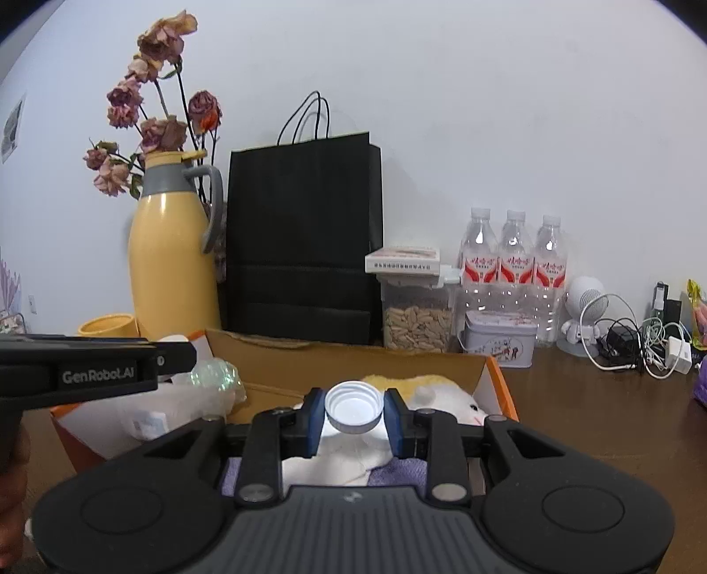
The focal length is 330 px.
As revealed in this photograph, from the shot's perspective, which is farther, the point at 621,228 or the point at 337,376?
the point at 621,228

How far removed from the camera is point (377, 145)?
20.47 inches

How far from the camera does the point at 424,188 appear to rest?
52.4 centimetres

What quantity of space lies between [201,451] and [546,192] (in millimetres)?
599

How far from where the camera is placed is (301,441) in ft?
0.30

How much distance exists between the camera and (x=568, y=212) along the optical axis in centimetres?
46.6

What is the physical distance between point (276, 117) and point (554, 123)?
0.52 m

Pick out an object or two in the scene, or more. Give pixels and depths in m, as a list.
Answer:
- white bottle cap (353, 406): 0.140 m

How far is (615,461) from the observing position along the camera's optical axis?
0.21 m

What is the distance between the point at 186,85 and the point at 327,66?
0.36 meters

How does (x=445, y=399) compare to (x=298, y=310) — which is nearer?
(x=445, y=399)

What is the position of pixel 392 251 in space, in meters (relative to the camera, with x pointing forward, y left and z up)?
(0.479, -0.057, 0.099)

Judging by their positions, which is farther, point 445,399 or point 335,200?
point 335,200

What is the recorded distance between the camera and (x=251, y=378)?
14.62 inches

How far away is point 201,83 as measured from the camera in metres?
0.55

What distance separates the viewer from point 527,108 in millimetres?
432

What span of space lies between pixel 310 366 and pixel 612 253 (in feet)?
1.84

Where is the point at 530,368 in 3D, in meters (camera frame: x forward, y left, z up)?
(0.427, -0.256, -0.073)
